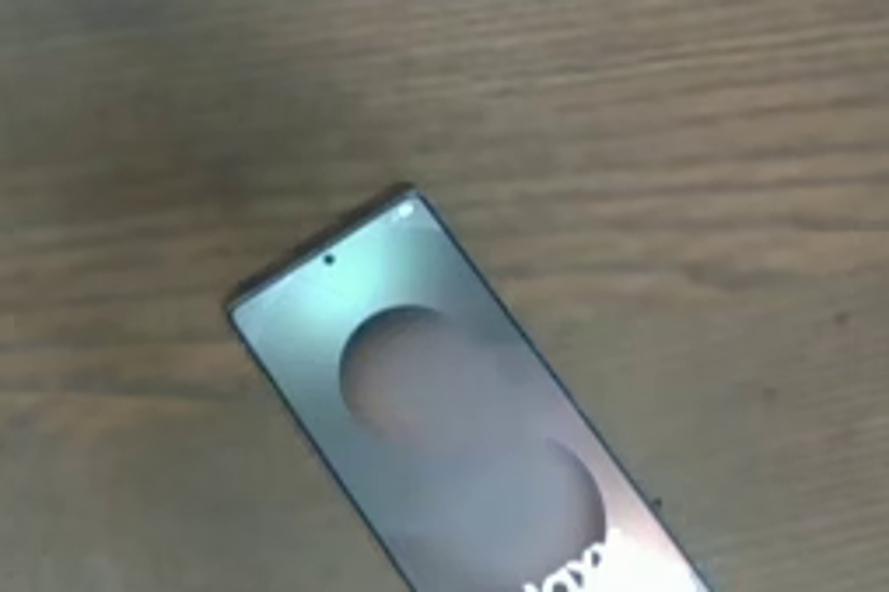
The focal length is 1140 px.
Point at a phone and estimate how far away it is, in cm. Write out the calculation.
Position in the image: (547, 572)
Edges: (371, 531), (564, 392)
Apparent size = sqrt((564 - 371)^2 + (531 - 392)^2) = 238 px
True size: about 7.4 cm
Depth = focal length * true size / apparent size = 1140 * 7.4 / 238 = 35.4 cm
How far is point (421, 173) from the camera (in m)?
0.390
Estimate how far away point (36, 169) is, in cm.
38.2
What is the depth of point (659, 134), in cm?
40.0
